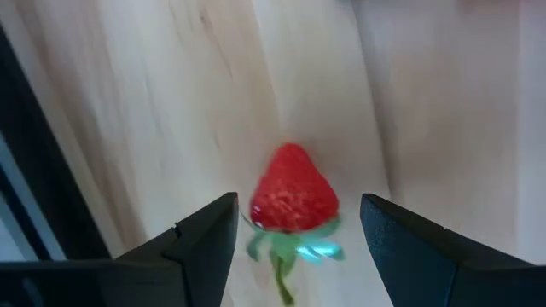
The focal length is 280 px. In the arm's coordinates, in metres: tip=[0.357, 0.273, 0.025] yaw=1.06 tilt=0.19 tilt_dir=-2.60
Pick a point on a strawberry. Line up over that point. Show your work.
Strawberry: at (292, 198)
Where the gripper would land: (300, 204)
Gap right in the picture ≈ -0.002 m
Gap up in the picture ≈ 0.008 m
Picture right, in the arm's axes = (cos(yaw), sin(yaw)) = (cos(1.06), sin(1.06)) = (0.489, 0.872)
Picture up, in the arm's axes = (-sin(yaw), cos(yaw)) = (-0.872, 0.489)
Move = gap right × picture right + gap up × picture up = -0.002 × (0.489, 0.872) + 0.008 × (-0.872, 0.489) = (-0.008, 0.002) m
New position = tip + move = (0.357, 0.273) + (-0.008, 0.002) = (0.349, 0.275) m
Distance to move = √((-0.008)² + 0.002²) = 0.008 m
Lined up to begin with (within 0.02 m)? 0.008 < 0.02, so yes
